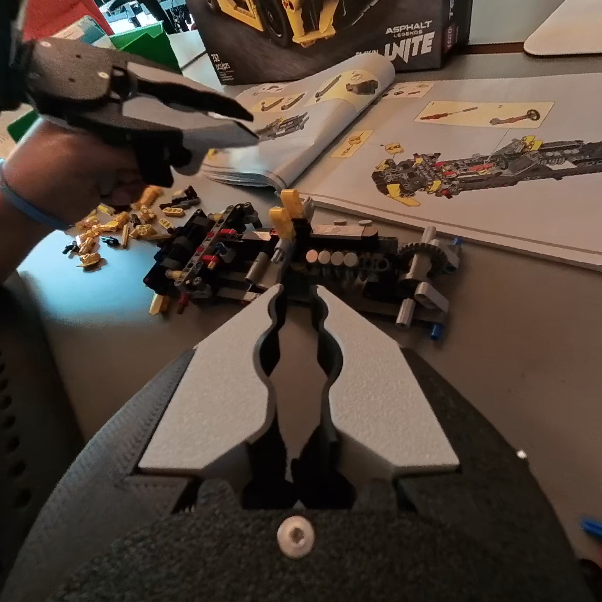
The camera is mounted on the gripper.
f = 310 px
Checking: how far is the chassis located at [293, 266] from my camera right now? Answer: Estimated at 7.9 in.
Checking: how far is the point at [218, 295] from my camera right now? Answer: Estimated at 9.4 in.
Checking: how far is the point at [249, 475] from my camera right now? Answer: Estimated at 2.8 in.
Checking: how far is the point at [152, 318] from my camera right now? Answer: Estimated at 10.3 in.
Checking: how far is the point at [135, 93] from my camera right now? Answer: Estimated at 10.5 in.
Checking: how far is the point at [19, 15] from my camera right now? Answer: Estimated at 7.8 in.
